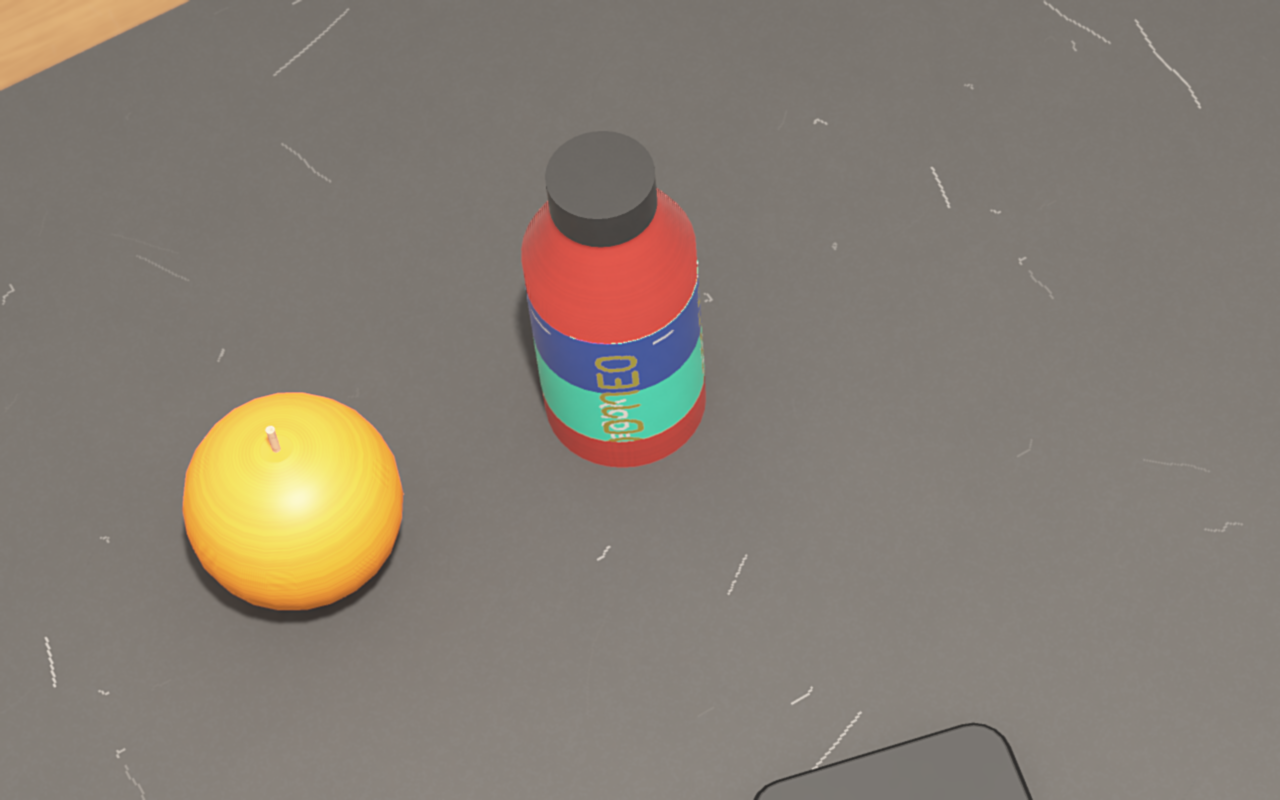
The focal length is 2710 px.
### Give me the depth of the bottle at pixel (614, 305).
about 0.748 m

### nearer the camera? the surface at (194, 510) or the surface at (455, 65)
the surface at (194, 510)

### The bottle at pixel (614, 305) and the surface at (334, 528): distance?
about 0.100 m

